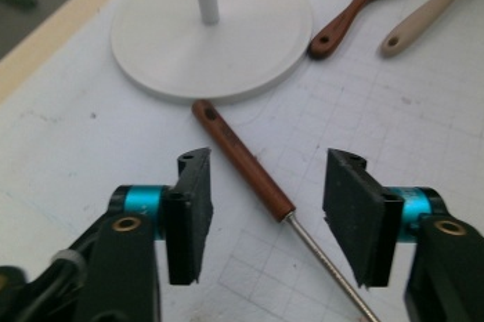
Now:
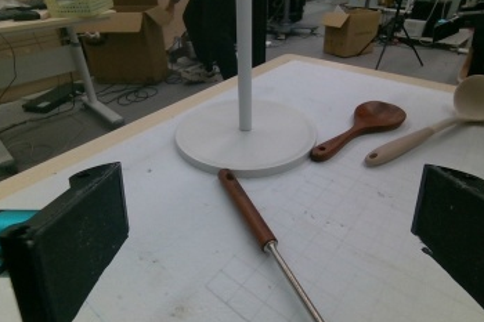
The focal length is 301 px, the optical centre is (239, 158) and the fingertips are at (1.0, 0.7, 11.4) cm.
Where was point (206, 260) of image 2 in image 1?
[210, 245]
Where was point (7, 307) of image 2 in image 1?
out of view
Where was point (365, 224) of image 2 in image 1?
[393, 151]
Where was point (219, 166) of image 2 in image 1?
[190, 95]
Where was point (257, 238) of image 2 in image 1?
[270, 206]
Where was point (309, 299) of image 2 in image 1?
[342, 275]
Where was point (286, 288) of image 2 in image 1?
[314, 264]
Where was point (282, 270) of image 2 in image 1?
[307, 244]
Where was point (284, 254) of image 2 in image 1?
[304, 219]
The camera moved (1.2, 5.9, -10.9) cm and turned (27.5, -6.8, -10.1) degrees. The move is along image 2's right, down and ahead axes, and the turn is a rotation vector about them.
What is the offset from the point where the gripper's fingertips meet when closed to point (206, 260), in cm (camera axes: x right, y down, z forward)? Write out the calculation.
In image 1: (210, 245)
Lens distortion: small
With the camera's turn undone = (210, 245) rotated by (-27.5, 6.8, 10.1) degrees = (208, 436)
Parallax in y = 436 − 260 = 176 px
Pixels from centre = 436 − 158 = 278 px
Depth = (focal length × move down − pixels from centre × move ahead) ÷ parallax = (301 × 5.9 − 278 × (-10.9)) ÷ 176 = (1775.9 − (-3030.2)) ÷ 176 = 4806.1 ÷ 176 = 27.3 cm
Right of the camera = (x − centre x) × depth ÷ focal length = (206 − 239) × 27.3 ÷ 301 = -3.0 cm
Down from the camera = (y − centre y) × depth ÷ focal length = (260 − 158) × 27.3 ÷ 301 = 9.3 cm
Offset = (right, down, depth) − fingertips = (-3.0, 9.3, 27.3) − (1.0, 0.7, 11.4) = (-4.0, 8.6, 15.9) cm
Would closing now pinch that exact spot? no
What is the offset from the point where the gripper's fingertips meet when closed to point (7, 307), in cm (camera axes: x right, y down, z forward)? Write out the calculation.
In image 1: out of view, so can't triangulate
Depth ≈ 24.1 cm
Right of the camera ≈ -18.8 cm
Down from the camera ≈ 12.1 cm
Offset = (right, down, depth) − fingertips = (-18.8, 12.1, 24.1) − (1.0, 0.7, 11.4) = (-19.8, 11.4, 12.7) cm
Would closing now pinch that exact spot? no
